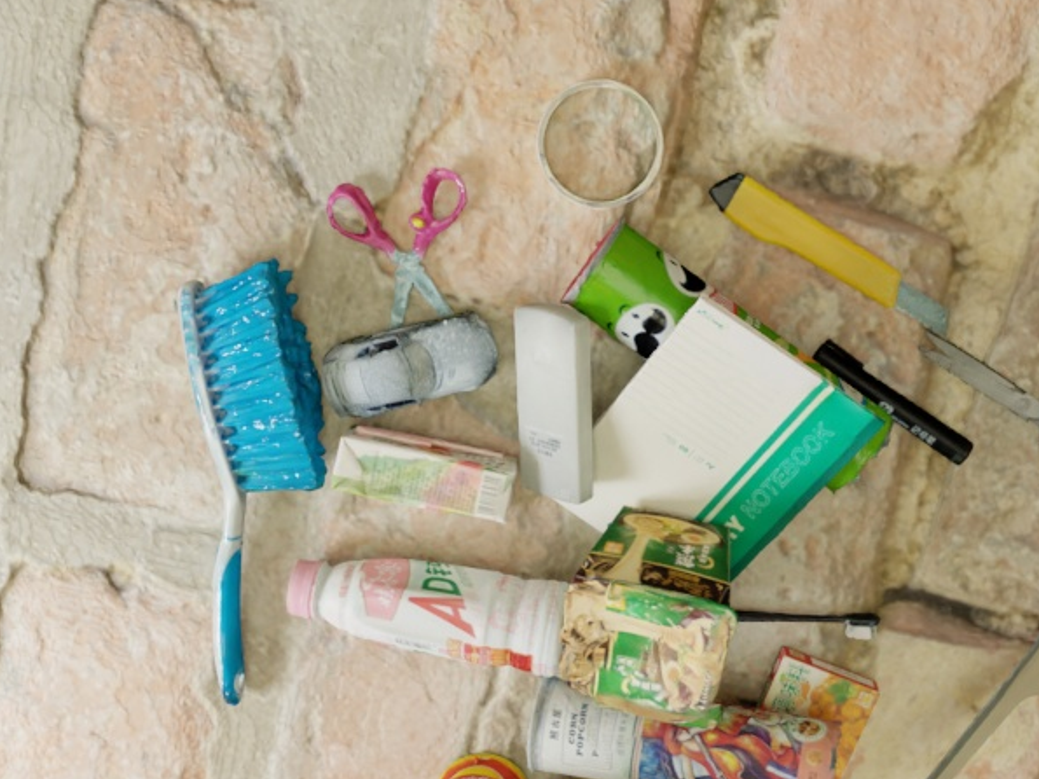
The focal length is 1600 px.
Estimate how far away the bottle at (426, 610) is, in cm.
112.6
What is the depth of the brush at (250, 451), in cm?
110.9
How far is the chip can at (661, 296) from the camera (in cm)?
109.1
